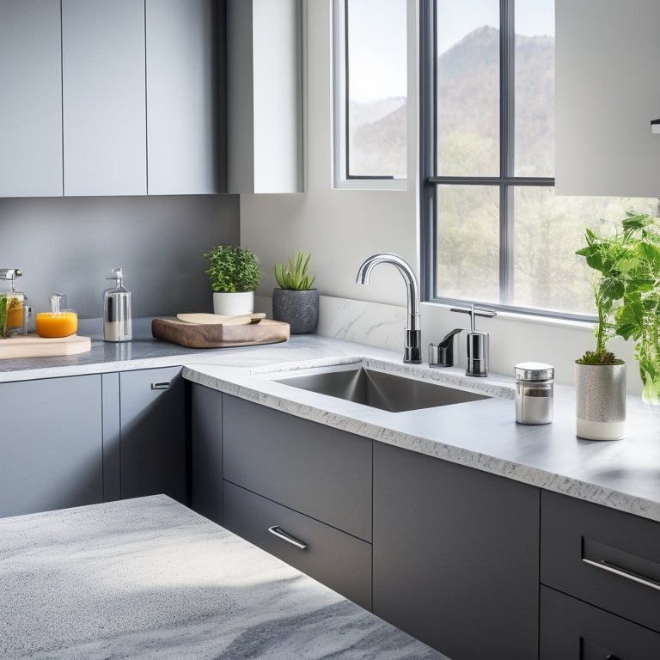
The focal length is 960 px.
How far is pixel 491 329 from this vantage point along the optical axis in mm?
3018

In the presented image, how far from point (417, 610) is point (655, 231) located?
3.32ft

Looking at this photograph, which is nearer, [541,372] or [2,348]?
[541,372]

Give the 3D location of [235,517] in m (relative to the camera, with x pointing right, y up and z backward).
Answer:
(-0.30, -0.59, -2.99)

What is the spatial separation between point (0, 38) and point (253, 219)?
1.32 metres

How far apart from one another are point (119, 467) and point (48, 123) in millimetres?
1242

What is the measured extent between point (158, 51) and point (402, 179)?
1.05 meters

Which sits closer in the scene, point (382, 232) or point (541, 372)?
point (541, 372)

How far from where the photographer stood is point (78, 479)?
10.1 feet

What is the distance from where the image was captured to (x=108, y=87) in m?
3.49

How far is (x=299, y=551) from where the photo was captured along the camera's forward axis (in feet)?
8.73

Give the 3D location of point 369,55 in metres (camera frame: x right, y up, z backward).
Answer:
(0.15, 1.01, -3.52)

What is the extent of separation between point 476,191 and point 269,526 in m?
1.26

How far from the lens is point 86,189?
11.5ft

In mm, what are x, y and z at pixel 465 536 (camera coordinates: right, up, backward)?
(294, -449, -2076)

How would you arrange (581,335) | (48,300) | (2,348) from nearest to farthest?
(581,335) < (2,348) < (48,300)

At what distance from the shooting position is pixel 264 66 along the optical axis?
367 cm

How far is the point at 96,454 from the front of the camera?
3.11 m

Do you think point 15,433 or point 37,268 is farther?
point 37,268

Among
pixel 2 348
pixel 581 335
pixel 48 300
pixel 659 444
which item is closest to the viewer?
pixel 659 444

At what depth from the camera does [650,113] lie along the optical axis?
2.14m

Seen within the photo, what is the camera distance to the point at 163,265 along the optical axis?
406 centimetres

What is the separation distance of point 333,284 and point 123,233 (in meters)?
0.91
